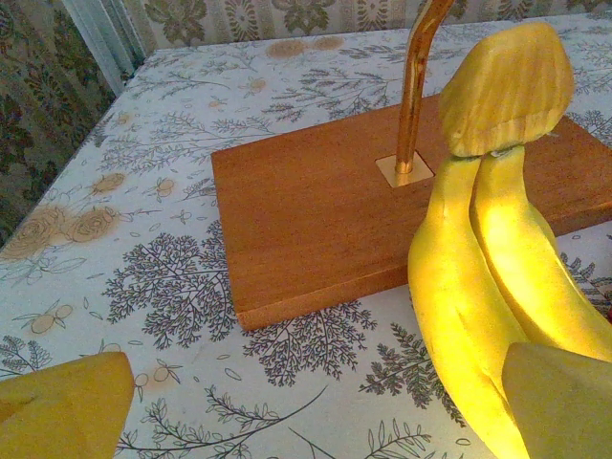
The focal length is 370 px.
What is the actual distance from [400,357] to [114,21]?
0.438m

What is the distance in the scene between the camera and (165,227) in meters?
0.225

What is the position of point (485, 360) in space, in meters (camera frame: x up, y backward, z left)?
(-0.044, -0.126, -0.060)

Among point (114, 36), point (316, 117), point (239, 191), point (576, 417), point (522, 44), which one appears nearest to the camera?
point (576, 417)

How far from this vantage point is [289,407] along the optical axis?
0.495 ft

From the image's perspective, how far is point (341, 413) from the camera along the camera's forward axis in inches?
5.79

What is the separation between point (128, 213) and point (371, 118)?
0.168 meters

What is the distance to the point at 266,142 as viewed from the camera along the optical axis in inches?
9.34

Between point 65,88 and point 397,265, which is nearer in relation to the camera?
point 397,265

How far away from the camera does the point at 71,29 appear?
14.82 inches

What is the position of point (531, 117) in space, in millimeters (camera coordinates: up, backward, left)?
(35, -114, -69)

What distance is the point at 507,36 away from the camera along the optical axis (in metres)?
0.099

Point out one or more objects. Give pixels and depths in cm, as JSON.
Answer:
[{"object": "bananas", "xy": [459, 287], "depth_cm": 13.6}]

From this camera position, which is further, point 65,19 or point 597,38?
point 65,19

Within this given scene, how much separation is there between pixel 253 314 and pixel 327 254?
0.043 meters

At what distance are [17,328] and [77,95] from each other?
0.933 feet

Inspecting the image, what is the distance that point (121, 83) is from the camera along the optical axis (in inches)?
17.14

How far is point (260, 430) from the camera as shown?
0.481 ft
